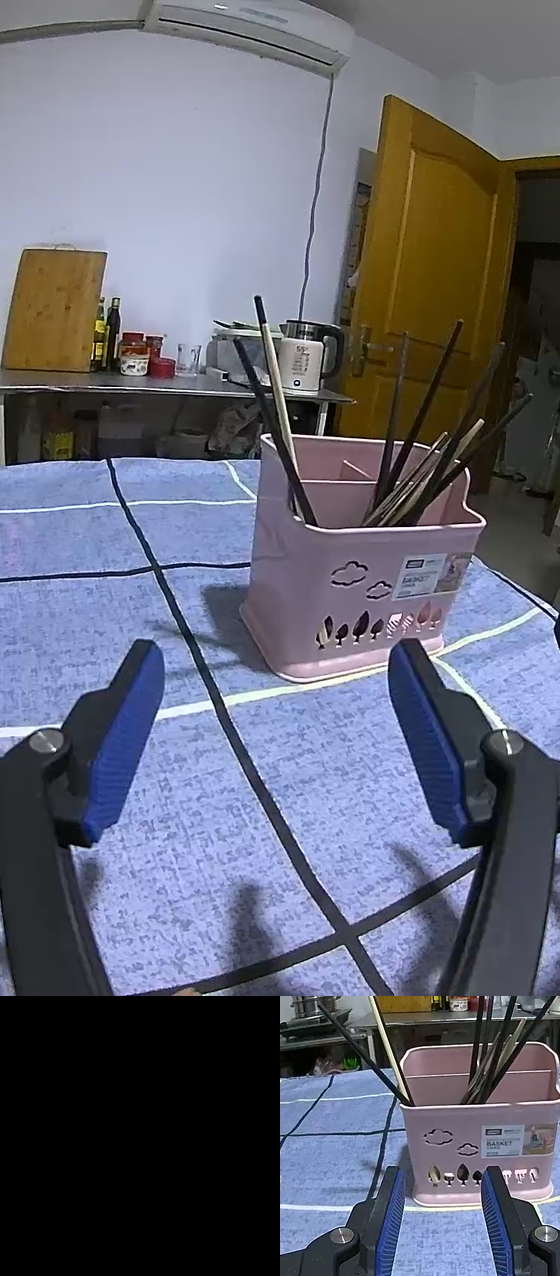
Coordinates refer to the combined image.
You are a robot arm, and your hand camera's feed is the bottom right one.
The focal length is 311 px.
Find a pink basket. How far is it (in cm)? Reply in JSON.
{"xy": [481, 1144], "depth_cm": 27.5}
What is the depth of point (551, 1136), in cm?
26.8
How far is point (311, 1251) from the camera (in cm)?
6.9
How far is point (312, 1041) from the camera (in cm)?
130.4
